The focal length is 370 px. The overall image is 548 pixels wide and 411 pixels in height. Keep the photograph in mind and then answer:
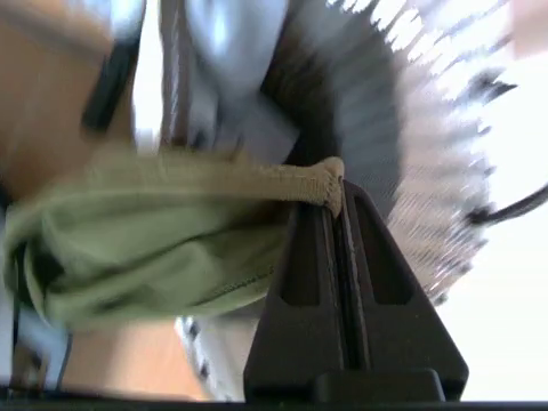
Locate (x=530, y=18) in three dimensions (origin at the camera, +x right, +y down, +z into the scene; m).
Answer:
(0.508, -0.371, 0.692)

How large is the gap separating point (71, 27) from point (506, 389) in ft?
2.938

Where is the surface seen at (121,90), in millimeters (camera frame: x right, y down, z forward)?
(-234, -177, 593)

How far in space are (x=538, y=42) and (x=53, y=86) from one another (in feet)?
2.863

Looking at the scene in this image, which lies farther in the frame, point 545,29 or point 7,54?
point 545,29

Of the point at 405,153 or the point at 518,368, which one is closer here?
the point at 405,153

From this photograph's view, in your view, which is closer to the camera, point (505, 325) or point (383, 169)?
point (383, 169)

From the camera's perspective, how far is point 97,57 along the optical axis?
1.874 ft

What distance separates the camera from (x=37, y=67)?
0.545 meters

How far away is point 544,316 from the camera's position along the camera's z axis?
0.591 m

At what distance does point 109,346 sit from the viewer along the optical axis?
631mm

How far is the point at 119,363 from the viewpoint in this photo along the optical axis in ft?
2.101

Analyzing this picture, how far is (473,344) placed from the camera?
2.195 feet

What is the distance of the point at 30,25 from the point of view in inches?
20.88

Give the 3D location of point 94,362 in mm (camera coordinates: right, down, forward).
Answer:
(-292, 256, 626)

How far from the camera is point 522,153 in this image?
0.700m

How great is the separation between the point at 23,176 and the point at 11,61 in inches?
6.24

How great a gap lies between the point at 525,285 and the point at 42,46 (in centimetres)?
86.7

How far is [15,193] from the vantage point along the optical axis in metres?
0.564

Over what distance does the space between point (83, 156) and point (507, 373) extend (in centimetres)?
78.5

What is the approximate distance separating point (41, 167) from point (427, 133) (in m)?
0.541
